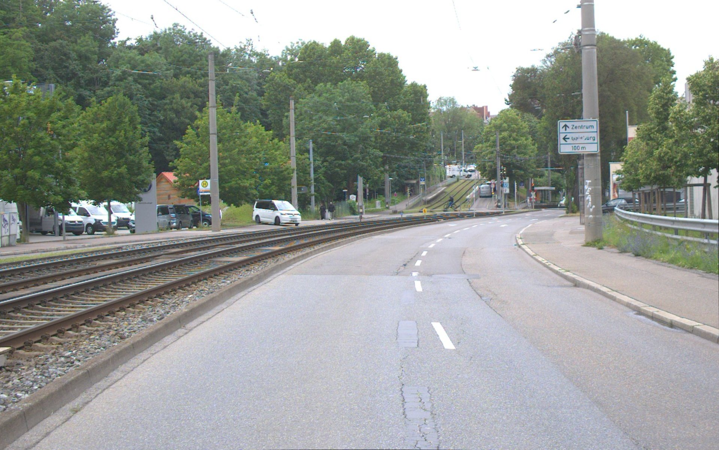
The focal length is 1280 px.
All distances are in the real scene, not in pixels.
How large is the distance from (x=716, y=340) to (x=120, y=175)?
2357 inches

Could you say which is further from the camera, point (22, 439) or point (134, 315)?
point (134, 315)

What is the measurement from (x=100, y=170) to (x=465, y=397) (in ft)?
212

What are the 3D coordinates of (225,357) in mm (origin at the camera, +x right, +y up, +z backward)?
(-1276, -1322, -12469)

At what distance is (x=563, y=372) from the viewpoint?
11.9 metres

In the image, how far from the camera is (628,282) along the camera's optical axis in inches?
934

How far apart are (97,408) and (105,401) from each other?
39cm

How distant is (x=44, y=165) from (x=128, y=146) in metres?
11.7

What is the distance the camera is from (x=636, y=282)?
23569 mm

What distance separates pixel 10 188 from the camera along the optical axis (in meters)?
60.0

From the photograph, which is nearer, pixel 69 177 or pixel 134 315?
pixel 134 315

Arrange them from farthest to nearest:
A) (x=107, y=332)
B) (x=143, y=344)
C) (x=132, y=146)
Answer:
(x=132, y=146), (x=107, y=332), (x=143, y=344)

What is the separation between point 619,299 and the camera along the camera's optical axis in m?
20.5

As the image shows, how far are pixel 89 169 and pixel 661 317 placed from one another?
161ft

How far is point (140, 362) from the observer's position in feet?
39.5

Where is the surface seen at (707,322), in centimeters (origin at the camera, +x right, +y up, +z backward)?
(437, -127, -1602)

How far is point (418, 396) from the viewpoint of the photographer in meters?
10.2

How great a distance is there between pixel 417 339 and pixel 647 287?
9.09m

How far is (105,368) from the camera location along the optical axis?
1058 centimetres

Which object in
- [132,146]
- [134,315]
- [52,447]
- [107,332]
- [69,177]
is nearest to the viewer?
[52,447]

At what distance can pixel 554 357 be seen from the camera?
42.3 feet

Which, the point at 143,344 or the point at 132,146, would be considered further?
the point at 132,146

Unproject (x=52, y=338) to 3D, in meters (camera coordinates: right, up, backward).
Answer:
(-3.39, -1.30, -14.30)
